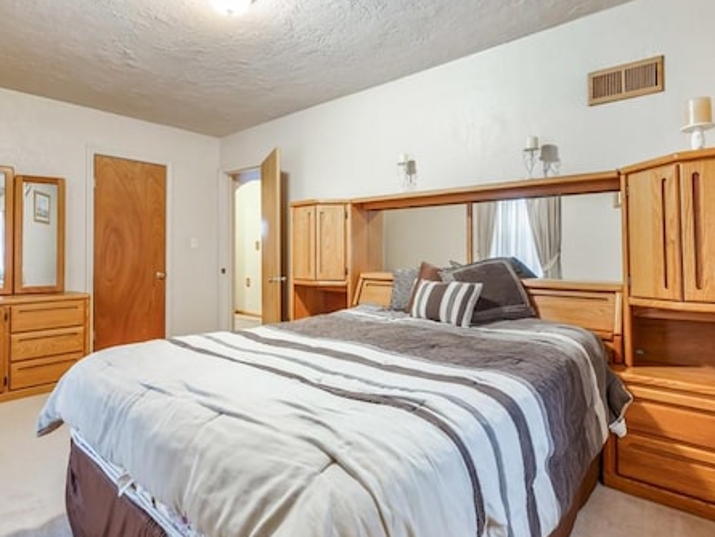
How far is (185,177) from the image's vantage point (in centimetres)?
460

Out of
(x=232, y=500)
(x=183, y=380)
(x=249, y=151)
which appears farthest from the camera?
(x=249, y=151)

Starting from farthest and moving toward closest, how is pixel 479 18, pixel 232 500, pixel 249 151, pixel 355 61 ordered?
pixel 249 151
pixel 355 61
pixel 479 18
pixel 232 500

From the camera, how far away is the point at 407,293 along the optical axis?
295cm

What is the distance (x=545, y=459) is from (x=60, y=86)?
413 centimetres

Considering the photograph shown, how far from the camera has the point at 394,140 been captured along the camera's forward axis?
342 cm

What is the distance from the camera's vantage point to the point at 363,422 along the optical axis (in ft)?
3.34

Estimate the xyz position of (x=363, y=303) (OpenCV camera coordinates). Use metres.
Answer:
(0.04, 0.26, 3.30)

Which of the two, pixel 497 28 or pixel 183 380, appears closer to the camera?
pixel 183 380

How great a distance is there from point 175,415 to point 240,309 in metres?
5.01

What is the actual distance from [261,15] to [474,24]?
4.25 feet

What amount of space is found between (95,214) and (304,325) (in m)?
2.84

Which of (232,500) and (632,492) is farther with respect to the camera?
(632,492)

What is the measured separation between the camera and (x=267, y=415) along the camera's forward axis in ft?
3.48

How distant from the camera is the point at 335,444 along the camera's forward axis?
0.92 meters

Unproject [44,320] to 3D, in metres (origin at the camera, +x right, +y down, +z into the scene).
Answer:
(-2.55, 0.42, 3.29)

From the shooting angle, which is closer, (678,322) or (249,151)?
(678,322)

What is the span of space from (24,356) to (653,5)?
484cm

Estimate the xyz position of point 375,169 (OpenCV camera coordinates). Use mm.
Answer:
(137, -848, 3546)

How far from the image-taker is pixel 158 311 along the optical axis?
4433mm

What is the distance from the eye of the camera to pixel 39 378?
3309 mm

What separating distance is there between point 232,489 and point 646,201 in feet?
7.27

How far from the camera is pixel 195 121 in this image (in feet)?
13.9
